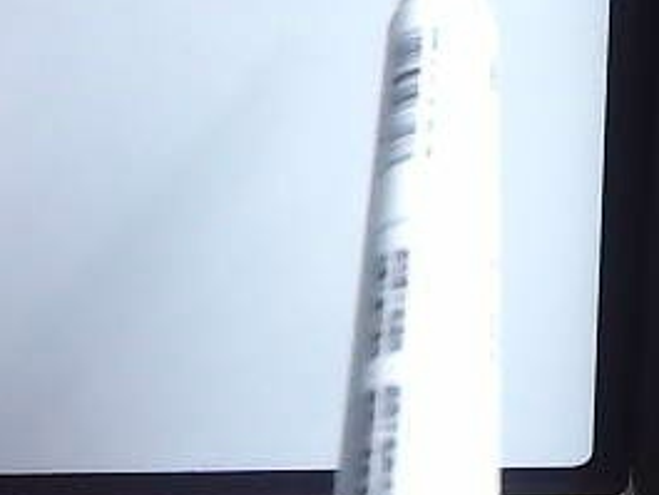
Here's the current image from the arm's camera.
[INFO] nearest pick (the marker pen @ <414, 346>, pixel <36, 46>): the marker pen @ <414, 346>
[INFO] pixel <473, 414> distance to camera: 0.103 meters
[INFO] pixel <239, 162>/pixel <433, 416> farther from lens: pixel <239, 162>
